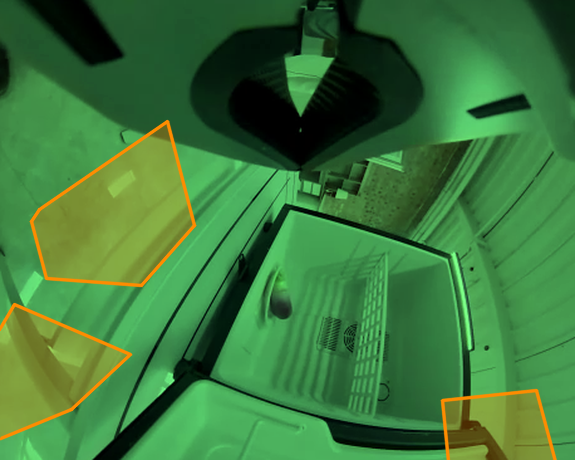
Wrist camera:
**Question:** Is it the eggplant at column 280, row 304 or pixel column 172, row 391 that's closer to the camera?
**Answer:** The nearer to the camera, of the eggplant at column 280, row 304 and pixel column 172, row 391, is pixel column 172, row 391.

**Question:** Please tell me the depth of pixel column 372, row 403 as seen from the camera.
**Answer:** Looking through the camera, pixel column 372, row 403 is about 206 mm away.

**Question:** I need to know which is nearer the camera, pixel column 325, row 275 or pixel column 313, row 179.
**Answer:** Between pixel column 325, row 275 and pixel column 313, row 179, the one more in the foreground is pixel column 325, row 275.

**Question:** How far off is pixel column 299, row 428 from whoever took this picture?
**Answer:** The range from the camera to pixel column 299, row 428 is 105 mm.

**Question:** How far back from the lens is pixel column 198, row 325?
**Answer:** The distance from the camera to pixel column 198, row 325 is 246 mm.

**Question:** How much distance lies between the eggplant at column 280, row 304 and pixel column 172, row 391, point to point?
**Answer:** distance from the eggplant at column 280, row 304 to pixel column 172, row 391 is roughly 269 mm

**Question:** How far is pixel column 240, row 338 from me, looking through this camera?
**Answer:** Pixel column 240, row 338 is at a depth of 274 mm.

